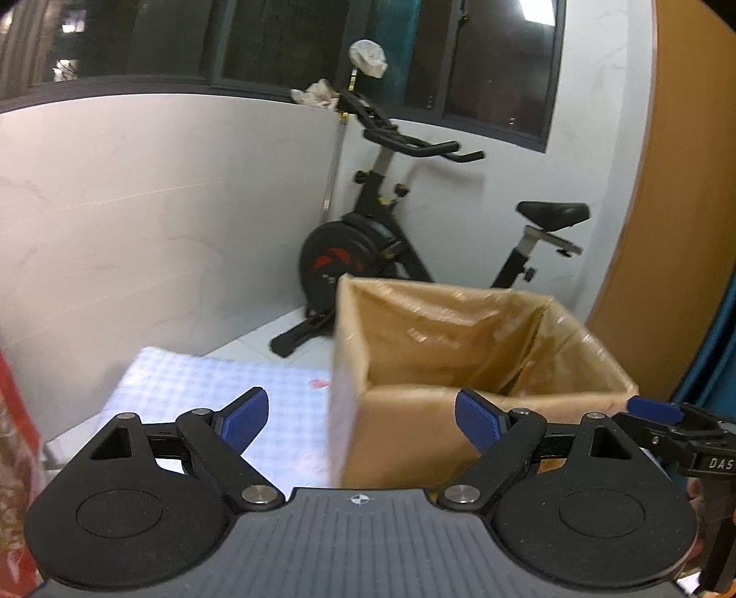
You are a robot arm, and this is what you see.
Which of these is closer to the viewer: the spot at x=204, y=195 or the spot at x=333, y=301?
spot at x=204, y=195
